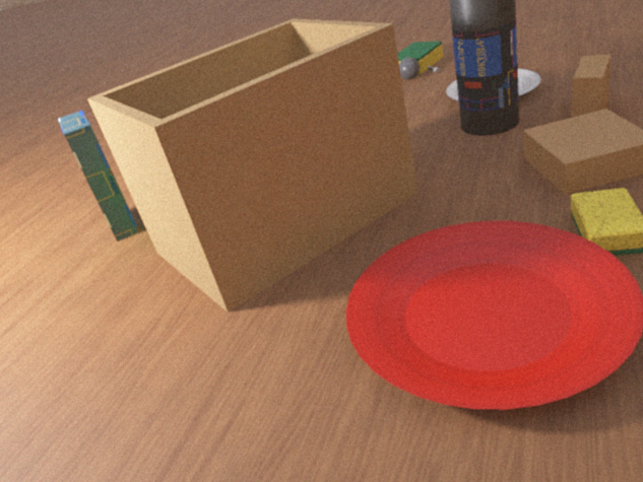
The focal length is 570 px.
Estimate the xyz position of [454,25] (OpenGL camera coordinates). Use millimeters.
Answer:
(186, 301, -797)

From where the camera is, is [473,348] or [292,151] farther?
[292,151]

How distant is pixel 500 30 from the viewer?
772mm

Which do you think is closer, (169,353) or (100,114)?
(169,353)

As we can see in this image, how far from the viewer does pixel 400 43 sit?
4.527 ft

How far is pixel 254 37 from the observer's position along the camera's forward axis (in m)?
0.746

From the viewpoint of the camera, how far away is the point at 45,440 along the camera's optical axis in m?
0.525

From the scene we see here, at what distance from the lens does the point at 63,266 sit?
802mm

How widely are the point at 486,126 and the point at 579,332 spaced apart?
0.440 meters

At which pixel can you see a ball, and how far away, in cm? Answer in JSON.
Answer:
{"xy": [408, 68], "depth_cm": 111.2}

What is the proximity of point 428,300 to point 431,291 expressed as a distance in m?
0.014

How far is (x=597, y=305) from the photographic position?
1.640 ft

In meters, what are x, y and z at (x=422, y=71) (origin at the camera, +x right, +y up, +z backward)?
(0.203, 0.343, -1.151)

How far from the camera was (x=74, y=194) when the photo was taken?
3.348ft

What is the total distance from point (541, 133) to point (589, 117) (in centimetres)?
7.0

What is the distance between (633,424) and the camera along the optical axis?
1.345 feet

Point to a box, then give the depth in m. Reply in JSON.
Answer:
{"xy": [590, 84], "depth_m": 0.779}

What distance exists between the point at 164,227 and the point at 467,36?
0.484 m
